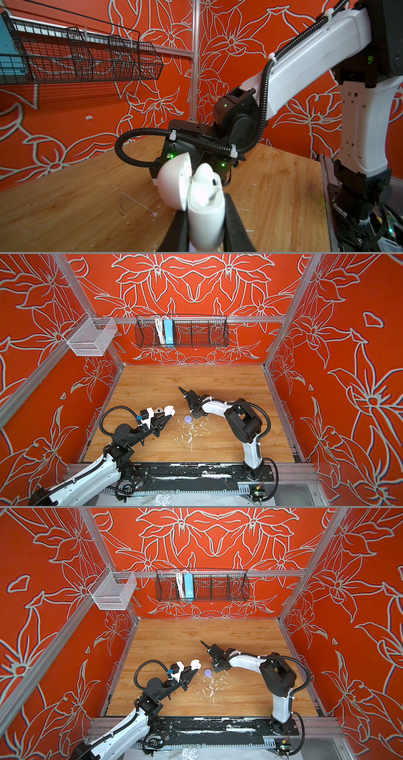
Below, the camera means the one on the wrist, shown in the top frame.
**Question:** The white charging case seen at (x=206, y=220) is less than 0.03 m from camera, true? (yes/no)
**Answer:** No.

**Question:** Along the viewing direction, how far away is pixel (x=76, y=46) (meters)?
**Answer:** 0.441 m.

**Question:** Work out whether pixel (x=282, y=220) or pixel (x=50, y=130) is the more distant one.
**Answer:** Pixel (x=50, y=130).

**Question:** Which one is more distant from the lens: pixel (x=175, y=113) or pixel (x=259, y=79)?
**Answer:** Pixel (x=175, y=113).

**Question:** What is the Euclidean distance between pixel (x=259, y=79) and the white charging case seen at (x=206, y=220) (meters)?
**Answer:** 0.191 m.

